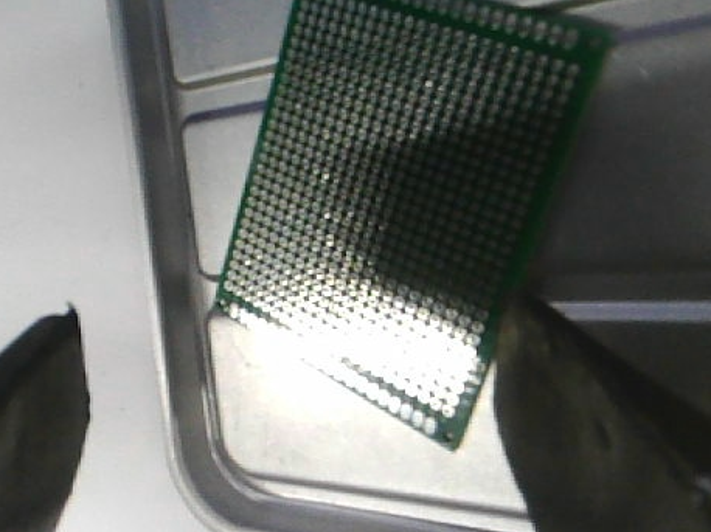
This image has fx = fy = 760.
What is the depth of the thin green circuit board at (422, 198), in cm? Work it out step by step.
Real span: about 5.9 cm
Edge pixels: (258, 138), (534, 240)
Apparent span = sqrt((534 - 258)^2 + (240 - 138)^2) = 294 px
Depth = focal length * real span / apparent span = 760 * 5.9 / 294 = 15.3 cm
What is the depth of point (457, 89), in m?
0.135
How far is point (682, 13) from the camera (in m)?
0.116
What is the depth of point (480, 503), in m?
0.140
